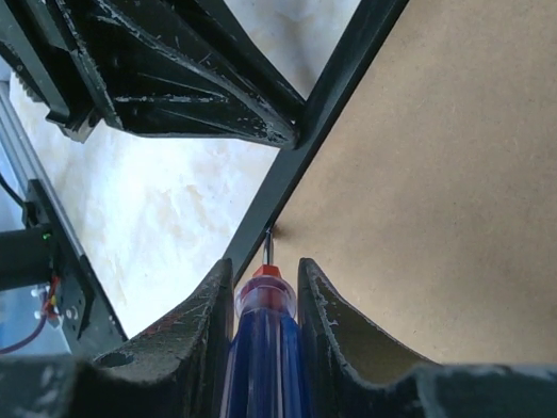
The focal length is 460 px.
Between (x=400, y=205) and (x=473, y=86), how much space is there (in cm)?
5.0

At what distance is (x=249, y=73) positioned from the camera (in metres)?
0.192

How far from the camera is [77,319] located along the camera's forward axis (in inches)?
18.55

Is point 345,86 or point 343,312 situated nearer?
point 343,312

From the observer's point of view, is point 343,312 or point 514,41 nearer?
point 343,312

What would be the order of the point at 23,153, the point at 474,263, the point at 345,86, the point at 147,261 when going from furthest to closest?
the point at 23,153, the point at 147,261, the point at 345,86, the point at 474,263

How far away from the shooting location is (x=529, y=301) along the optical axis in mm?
147

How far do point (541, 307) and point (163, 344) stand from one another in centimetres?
12.3

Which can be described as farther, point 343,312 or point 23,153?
point 23,153

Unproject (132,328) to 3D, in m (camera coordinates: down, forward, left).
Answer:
(0.103, 0.399, 0.126)

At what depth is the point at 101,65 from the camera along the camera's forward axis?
17.5 cm

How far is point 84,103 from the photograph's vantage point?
198 millimetres

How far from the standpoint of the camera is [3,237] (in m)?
0.473

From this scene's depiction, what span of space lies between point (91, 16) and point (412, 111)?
0.119 metres

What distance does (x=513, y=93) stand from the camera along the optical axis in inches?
5.67

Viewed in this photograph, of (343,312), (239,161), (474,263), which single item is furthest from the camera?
(239,161)

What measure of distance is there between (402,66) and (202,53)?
7.5 cm

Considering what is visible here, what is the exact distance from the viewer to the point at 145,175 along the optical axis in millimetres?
351

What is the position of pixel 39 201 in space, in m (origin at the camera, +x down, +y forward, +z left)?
(-0.009, 0.530, 0.275)

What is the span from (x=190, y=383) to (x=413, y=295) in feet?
0.498

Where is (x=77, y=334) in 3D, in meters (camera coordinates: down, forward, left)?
(0.131, 0.482, 0.210)

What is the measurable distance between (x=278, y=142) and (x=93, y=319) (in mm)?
350

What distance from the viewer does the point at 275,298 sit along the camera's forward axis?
13.1 cm
